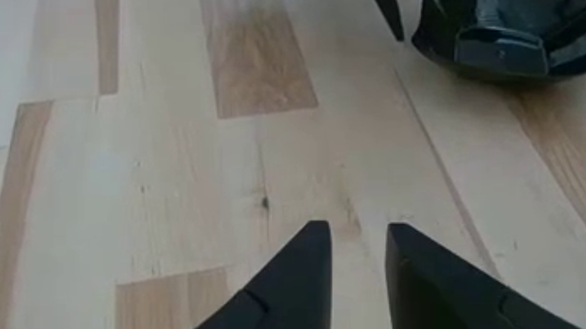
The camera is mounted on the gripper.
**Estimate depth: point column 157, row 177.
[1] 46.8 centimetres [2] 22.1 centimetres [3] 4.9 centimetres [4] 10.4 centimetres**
[2]

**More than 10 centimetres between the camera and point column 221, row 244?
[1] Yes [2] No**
[1]

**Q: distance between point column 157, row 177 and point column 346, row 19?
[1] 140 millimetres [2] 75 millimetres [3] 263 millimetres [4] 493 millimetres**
[1]

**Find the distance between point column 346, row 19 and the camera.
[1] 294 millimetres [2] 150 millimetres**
[1]

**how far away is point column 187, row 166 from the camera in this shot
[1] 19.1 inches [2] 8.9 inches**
[2]

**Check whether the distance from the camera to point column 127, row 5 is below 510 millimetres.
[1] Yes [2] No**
[1]

